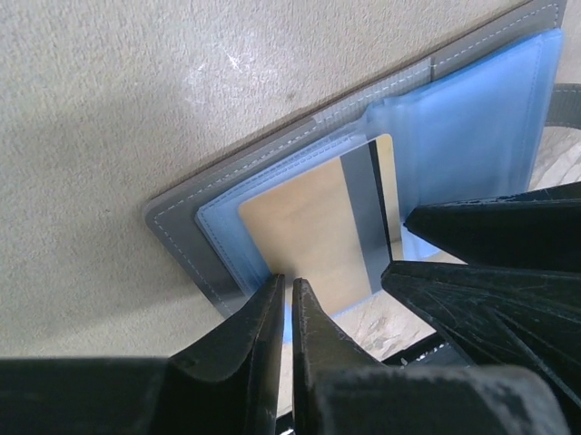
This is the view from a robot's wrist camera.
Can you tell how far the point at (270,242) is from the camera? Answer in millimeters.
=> About 139 millimeters.
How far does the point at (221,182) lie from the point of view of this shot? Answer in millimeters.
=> About 119 millimeters.
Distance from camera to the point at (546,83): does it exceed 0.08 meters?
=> Yes.
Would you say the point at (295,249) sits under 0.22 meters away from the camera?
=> Yes.
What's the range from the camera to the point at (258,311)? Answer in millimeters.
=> About 104 millimeters.
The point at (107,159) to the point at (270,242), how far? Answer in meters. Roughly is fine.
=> About 0.06 meters.
